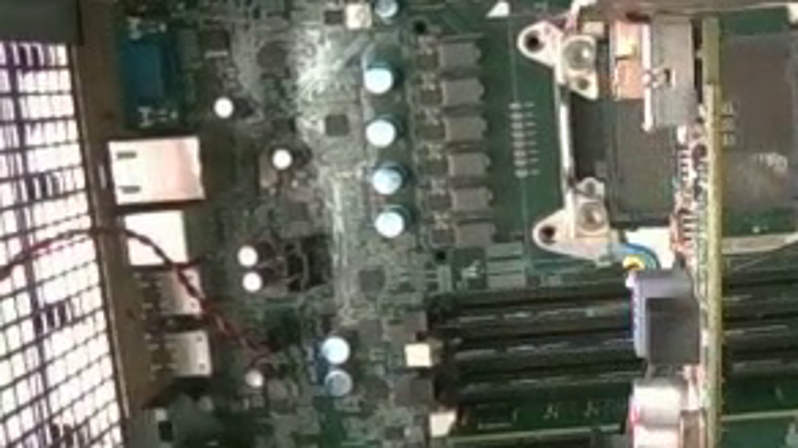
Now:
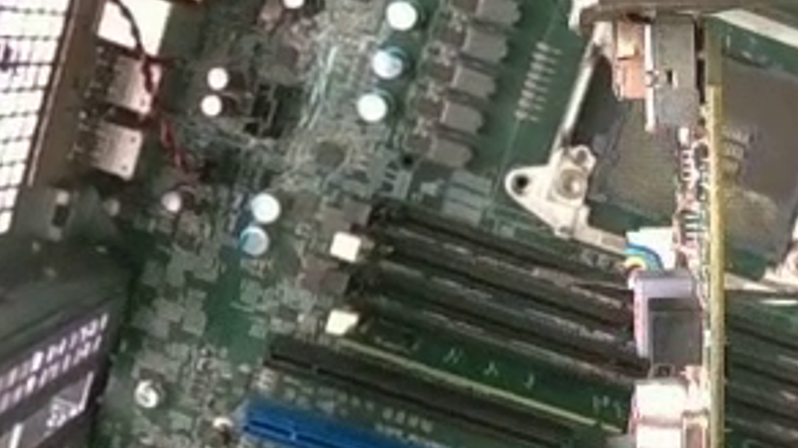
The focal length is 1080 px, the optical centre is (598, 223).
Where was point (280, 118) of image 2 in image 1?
[315, 267]
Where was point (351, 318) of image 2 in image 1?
[449, 416]
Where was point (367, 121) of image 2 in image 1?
[391, 237]
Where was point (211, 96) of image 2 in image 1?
[249, 274]
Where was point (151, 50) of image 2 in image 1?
[180, 258]
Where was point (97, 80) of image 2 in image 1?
[146, 301]
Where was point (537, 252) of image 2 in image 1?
[587, 289]
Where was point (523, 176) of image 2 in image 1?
[547, 226]
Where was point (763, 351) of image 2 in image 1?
out of view
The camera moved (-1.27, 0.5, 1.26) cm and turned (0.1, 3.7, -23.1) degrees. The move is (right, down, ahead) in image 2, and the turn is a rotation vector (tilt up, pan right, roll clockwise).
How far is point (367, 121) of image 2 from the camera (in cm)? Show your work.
Same point in image 1: (391, 237)
Lens distortion: small
Corrected for the turn = (391, 237) rotated by (-0.1, -3.7, 23.1) degrees = (331, 142)
Parallax in x = 331 - 367 = -36 px
Pixels from centre = 331 - 598 = -267 px
Depth = (focal length × move right - pixels from centre × move ahead) / parallax = (1080 × (-1.27) - (-267) × 1.26) / (-36) = (-1371.6 - (-336.42)) / (-36) = -1035.18 / (-36) = 28.8 cm
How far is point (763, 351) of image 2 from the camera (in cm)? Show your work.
Same point in image 1: out of view, so can't triangulate
Depth by eye ≈ 30.9 cm
